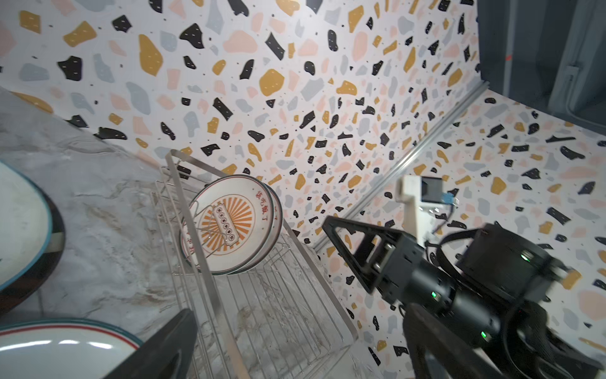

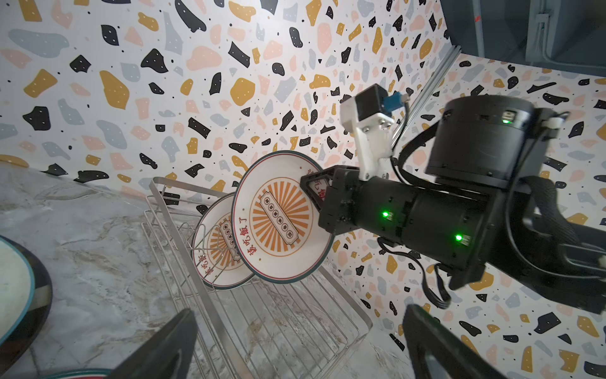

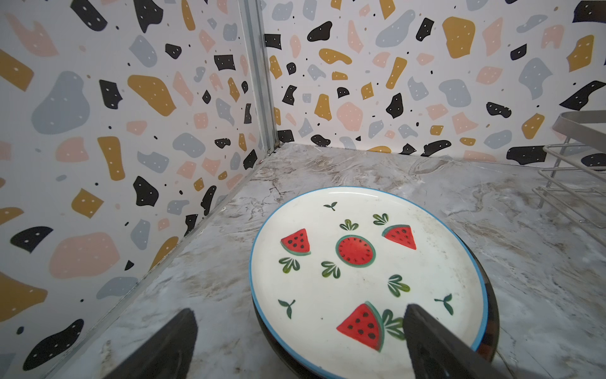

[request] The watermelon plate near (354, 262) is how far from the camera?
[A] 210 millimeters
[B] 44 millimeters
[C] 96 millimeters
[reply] A
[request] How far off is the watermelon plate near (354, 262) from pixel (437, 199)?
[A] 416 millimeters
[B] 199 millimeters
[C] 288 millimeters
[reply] B
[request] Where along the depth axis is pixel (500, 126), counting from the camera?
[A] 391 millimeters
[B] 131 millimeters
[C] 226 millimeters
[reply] A
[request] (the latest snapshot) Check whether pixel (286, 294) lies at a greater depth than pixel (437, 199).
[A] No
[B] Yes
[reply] A
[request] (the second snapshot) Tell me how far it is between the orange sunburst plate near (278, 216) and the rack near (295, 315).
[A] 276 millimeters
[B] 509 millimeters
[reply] A
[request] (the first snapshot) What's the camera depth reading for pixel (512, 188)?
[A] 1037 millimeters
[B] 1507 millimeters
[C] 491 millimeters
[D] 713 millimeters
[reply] D
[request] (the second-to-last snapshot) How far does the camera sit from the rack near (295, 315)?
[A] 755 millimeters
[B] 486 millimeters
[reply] B
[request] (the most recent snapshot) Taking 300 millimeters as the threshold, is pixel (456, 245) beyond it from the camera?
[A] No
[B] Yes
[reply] A
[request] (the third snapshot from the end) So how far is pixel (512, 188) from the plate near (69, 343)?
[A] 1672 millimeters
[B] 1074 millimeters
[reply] B
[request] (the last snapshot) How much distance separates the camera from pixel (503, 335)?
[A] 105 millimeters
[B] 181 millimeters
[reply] B
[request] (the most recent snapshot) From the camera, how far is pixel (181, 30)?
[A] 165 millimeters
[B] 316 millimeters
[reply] B
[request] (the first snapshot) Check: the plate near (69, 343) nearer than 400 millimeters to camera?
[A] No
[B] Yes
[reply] B
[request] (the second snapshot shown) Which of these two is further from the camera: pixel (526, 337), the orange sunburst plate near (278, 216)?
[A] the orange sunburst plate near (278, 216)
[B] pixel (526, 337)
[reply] B
